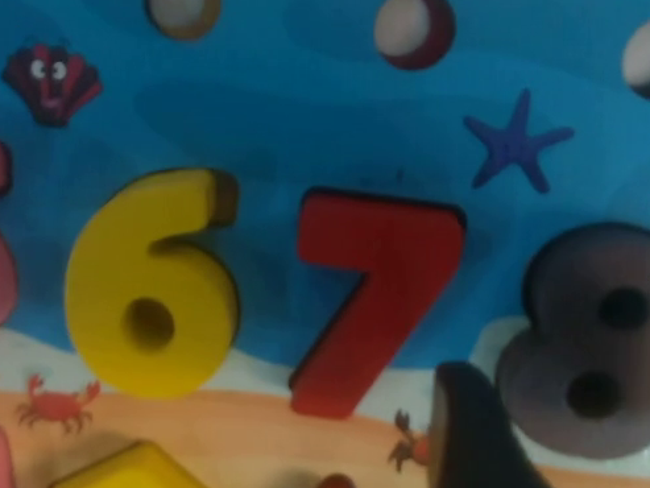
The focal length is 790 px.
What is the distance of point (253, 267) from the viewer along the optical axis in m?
0.14

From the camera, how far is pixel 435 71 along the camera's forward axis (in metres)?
0.13

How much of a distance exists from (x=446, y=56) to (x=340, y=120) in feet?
0.06

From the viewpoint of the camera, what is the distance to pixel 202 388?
0.479ft

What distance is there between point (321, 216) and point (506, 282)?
3.5 centimetres

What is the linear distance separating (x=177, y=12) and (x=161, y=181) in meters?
0.03

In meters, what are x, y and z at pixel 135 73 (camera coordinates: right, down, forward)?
(-0.032, -0.029, 0.133)

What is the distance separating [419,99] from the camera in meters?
0.13

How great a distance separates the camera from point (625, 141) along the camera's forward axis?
0.13 meters

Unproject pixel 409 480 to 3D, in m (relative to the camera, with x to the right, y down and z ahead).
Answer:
(0.016, 0.044, 0.150)

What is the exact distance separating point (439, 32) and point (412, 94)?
0.034ft

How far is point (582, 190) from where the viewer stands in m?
0.14

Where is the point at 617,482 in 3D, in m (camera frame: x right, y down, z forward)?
(0.053, 0.044, 0.148)

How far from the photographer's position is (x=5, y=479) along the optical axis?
15.0cm

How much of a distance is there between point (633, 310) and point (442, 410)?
0.175 feet

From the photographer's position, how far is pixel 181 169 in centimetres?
13.6

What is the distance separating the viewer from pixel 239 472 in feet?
0.49
